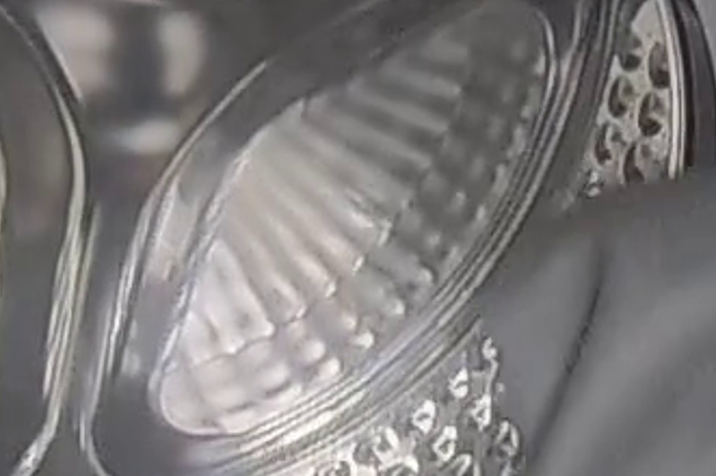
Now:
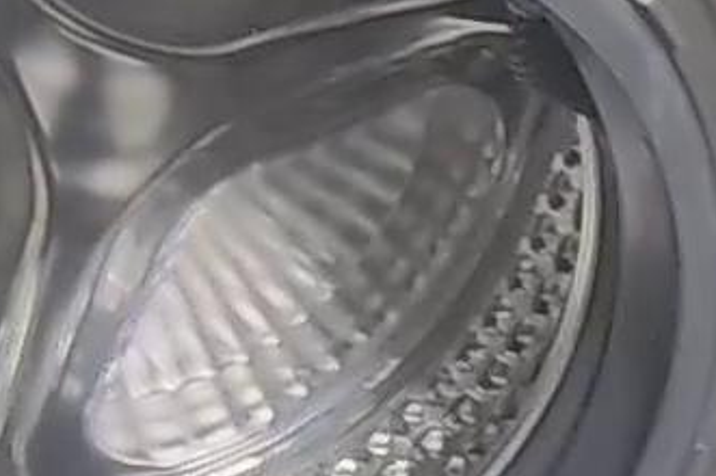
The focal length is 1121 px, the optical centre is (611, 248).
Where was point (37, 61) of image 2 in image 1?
[59, 17]
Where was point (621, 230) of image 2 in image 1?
out of view
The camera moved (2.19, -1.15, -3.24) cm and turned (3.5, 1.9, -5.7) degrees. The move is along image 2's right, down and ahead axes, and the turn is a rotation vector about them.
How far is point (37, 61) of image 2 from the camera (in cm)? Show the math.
Match in image 1: (59, 17)
Lens distortion: too large to triangulate
Depth ≈ 48.3 cm
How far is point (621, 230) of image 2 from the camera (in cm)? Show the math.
Match in image 1: out of view, so can't triangulate
Depth ≈ 37.0 cm
